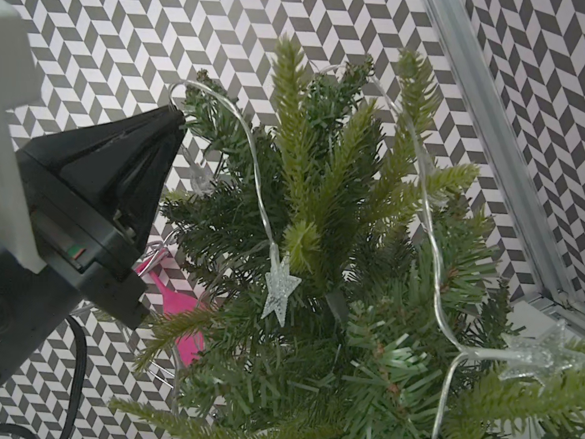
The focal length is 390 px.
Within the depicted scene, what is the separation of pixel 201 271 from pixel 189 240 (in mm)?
20

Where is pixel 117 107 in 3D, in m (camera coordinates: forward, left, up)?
(0.536, 0.253, 0.149)

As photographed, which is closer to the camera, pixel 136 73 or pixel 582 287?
pixel 136 73

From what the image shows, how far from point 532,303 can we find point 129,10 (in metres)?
0.71

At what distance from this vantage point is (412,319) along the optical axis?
188mm

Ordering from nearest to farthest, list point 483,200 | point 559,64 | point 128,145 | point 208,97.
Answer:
point 128,145
point 208,97
point 559,64
point 483,200

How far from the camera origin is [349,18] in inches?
21.04

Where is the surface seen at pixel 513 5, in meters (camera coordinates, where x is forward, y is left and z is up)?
(0.465, -0.232, 0.213)

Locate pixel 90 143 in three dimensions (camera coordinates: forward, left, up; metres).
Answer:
(0.178, 0.098, 0.034)

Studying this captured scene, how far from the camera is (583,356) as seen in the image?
6.46 inches

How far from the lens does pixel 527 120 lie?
543 mm

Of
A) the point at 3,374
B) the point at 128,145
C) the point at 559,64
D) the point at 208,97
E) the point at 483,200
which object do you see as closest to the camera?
the point at 3,374

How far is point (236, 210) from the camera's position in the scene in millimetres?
220

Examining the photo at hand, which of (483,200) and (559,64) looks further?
(483,200)

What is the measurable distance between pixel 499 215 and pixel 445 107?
0.17m

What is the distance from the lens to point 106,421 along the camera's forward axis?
64.6cm

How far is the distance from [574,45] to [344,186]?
1.139 ft

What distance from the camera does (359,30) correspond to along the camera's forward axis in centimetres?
53.8

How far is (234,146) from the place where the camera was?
21.1 cm

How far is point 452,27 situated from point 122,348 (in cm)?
66.1

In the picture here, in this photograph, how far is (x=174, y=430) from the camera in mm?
195

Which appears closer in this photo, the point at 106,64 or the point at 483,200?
the point at 106,64

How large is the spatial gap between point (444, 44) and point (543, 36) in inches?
4.98
